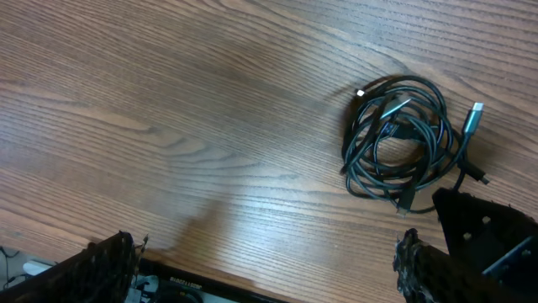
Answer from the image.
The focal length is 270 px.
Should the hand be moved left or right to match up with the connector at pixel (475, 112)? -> Right
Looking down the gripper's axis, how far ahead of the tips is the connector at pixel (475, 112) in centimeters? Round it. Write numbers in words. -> Twenty centimetres
